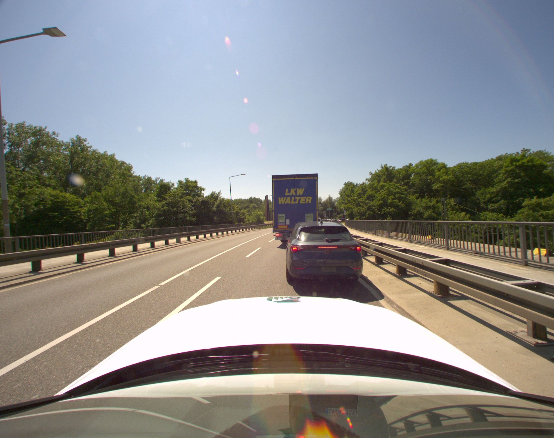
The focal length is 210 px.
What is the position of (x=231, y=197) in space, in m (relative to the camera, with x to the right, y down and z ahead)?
(-7.81, -3.14, 33.01)

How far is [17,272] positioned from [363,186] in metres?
52.0

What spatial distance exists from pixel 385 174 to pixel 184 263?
64741 millimetres

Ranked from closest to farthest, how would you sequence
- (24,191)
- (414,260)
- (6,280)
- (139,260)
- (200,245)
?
(414,260) < (6,280) < (139,260) < (200,245) < (24,191)

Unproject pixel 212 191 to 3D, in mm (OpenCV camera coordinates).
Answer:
(-11663, -4416, 35322)

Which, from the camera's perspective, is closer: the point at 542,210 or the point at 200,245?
the point at 200,245

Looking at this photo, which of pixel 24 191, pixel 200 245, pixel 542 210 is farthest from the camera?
pixel 542 210

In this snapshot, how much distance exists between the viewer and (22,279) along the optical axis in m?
5.50

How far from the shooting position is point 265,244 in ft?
42.3

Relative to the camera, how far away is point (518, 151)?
2228 inches

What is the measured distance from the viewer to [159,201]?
31918 millimetres

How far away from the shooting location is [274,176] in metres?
11.8

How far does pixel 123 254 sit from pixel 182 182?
2717 centimetres

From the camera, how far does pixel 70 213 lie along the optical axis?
1342 inches

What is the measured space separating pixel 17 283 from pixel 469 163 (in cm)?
7829

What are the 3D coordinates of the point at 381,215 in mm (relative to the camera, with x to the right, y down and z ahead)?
(21537, -528, 44554)

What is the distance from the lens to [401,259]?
14.4ft

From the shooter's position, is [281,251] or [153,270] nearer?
[153,270]

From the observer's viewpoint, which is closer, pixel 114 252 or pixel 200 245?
pixel 114 252

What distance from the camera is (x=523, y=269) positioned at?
444 centimetres

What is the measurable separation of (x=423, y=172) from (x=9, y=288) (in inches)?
2795

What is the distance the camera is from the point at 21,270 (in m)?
6.43

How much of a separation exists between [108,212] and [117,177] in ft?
86.9
